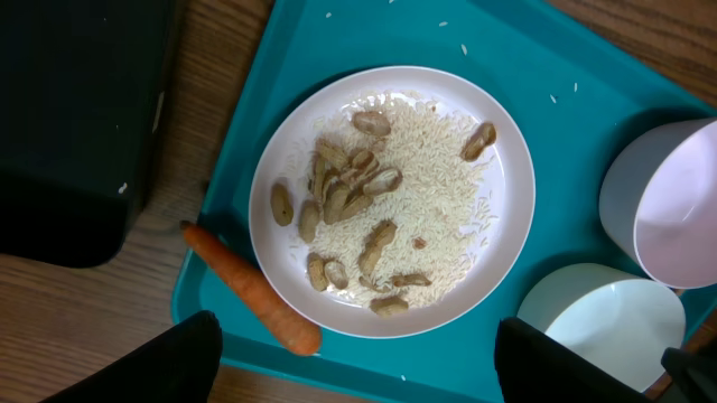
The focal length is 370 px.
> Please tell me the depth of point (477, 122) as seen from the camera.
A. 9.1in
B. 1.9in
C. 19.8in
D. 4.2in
A
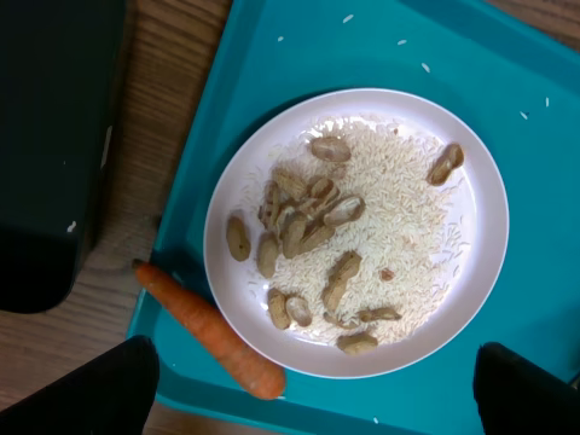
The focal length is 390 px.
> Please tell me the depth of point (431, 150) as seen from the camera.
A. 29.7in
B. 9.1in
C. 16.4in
B
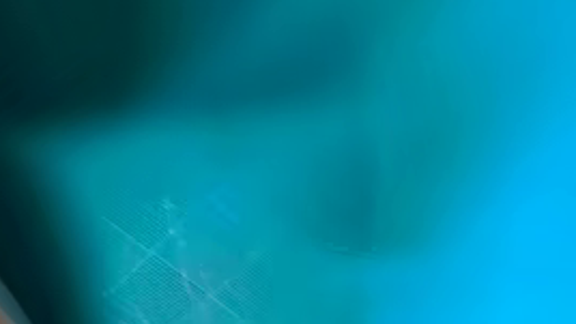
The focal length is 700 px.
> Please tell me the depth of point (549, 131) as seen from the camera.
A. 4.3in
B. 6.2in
A
